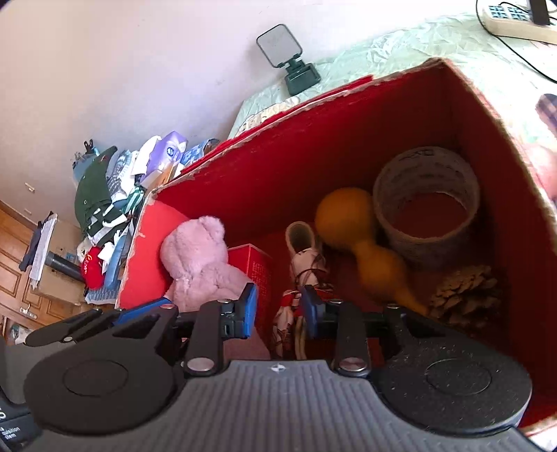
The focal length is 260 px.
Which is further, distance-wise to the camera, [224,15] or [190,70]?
[190,70]

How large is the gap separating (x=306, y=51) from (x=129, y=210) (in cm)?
59.8

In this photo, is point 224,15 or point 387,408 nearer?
point 387,408

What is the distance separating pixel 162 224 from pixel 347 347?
0.795 feet

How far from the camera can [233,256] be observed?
0.257 m

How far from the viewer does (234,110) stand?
24.48 inches

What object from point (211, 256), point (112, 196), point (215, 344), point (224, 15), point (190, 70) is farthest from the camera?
point (112, 196)

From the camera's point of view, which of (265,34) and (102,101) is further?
(102,101)

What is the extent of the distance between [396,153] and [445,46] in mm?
321

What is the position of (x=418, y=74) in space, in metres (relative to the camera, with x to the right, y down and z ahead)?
(0.086, -0.094, 0.125)

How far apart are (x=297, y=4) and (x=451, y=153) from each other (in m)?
0.446

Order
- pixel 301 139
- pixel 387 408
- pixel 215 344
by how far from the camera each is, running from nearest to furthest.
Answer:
pixel 387 408 → pixel 215 344 → pixel 301 139

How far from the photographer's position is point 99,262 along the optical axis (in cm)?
63.6

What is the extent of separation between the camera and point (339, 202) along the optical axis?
8.20 inches

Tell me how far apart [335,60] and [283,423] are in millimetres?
563

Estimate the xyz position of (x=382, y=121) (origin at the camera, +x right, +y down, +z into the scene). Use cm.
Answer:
(7.2, -7.3, 16.3)

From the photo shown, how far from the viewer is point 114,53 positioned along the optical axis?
0.452m

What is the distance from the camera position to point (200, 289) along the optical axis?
0.207 metres

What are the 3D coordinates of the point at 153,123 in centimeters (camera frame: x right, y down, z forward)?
(-38.0, -30.4, 66.8)

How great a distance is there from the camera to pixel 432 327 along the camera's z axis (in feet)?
0.224

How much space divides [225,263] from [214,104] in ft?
1.735

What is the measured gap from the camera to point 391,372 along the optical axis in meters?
0.051

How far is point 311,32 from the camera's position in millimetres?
422
